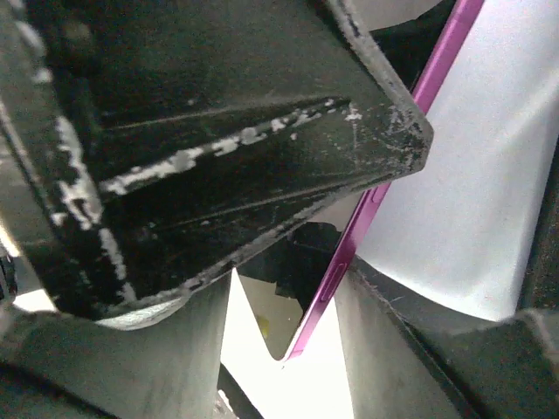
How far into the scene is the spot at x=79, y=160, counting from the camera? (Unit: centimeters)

about 3.6 centimeters

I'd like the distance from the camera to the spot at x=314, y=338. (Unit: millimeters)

about 171 millimeters

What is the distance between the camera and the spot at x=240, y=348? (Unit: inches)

about 8.4 inches

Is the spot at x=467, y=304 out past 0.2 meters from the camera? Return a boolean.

false

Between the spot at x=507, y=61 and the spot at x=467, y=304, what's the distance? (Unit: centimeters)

about 8.1 centimeters

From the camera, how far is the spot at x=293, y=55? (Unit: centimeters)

about 5.2 centimeters

